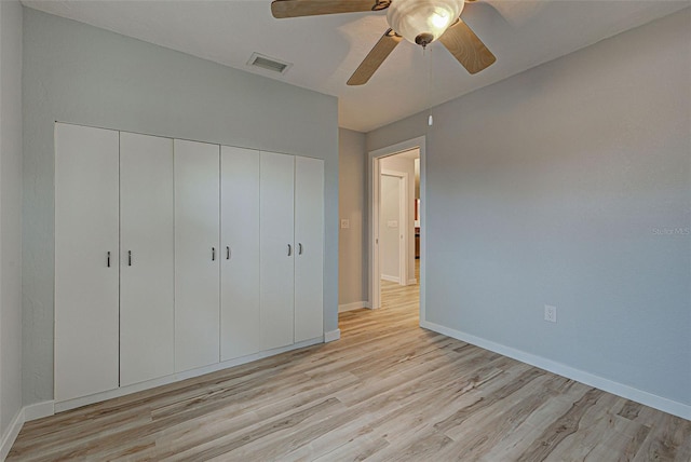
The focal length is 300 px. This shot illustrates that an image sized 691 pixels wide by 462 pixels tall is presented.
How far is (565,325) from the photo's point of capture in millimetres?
2422

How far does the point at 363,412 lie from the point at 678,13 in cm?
320

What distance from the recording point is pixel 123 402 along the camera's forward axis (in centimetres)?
209

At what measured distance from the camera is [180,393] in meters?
2.20

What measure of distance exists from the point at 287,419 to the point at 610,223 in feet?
8.51

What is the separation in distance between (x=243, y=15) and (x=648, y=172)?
2871 mm

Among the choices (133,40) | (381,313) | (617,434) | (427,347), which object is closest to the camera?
(617,434)

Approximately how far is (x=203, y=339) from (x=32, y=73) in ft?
6.91

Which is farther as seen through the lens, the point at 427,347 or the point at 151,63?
the point at 427,347

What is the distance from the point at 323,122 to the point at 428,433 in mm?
2772

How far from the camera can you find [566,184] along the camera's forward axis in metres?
2.41

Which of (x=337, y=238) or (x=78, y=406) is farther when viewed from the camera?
(x=337, y=238)

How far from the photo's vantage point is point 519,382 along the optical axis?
2340mm

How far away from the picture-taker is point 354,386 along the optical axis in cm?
227

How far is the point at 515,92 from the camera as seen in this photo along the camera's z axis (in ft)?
8.94

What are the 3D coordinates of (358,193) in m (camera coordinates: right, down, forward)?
(0.19, -0.54, 4.37)

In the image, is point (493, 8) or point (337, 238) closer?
point (493, 8)

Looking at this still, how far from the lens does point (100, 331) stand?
2.08m

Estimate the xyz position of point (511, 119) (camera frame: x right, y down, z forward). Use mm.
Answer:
(1509, -1017, 2766)

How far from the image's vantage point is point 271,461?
155 centimetres

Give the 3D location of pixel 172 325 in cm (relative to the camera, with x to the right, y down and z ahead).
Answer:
(-133, 72, 233)

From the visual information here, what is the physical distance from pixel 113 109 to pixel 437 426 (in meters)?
3.00

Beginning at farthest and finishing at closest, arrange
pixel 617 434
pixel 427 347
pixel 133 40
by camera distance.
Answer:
pixel 427 347 > pixel 133 40 > pixel 617 434
